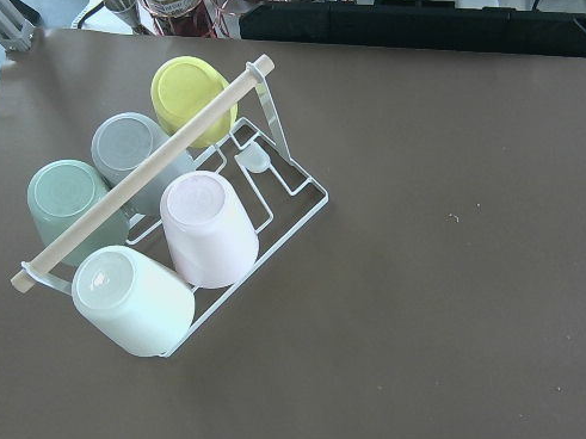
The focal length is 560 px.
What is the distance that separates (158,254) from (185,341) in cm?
9.4

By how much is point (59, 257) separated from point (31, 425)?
229 millimetres

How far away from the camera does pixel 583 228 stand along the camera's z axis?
20.92 inches

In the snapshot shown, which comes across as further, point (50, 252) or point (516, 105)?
point (516, 105)

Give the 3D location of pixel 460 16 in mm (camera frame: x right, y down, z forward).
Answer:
(171, -208, 562)

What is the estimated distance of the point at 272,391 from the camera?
0.516 metres

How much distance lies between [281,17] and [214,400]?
40.2 cm

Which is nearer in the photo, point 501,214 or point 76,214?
point 76,214

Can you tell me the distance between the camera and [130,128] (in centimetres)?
43.4

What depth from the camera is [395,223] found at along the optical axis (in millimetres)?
552

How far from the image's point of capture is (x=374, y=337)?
1.711 ft

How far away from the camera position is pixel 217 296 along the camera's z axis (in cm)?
54.8

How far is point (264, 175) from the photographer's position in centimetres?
58.2

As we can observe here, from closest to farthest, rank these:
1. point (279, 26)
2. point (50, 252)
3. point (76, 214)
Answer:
point (50, 252), point (76, 214), point (279, 26)

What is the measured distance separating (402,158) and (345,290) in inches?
5.92

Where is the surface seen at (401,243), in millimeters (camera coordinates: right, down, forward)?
(107, 24, 545)

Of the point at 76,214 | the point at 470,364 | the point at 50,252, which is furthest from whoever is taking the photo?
the point at 470,364

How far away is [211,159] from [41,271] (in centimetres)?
24.3

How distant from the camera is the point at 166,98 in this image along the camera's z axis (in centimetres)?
44.1

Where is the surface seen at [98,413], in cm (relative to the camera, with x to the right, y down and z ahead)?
(-18.3, 18.3, 52.6)

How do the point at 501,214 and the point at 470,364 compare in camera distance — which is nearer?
the point at 470,364

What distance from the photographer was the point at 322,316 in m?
0.532

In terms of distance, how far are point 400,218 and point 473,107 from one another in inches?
5.73
